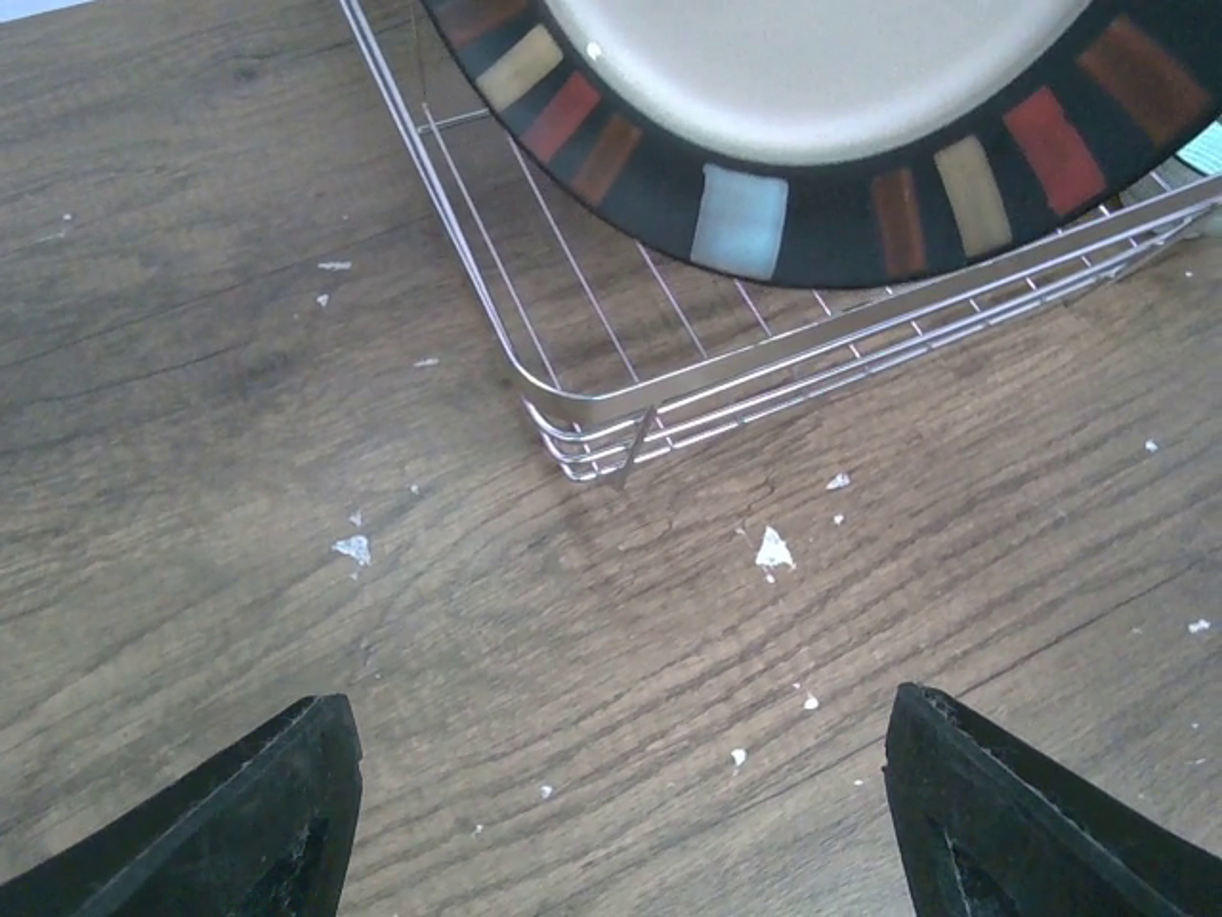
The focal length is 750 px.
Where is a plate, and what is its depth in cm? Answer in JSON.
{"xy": [854, 144], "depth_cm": 19.4}
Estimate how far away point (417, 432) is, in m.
0.311
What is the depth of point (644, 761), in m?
0.261
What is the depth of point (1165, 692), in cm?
27.7
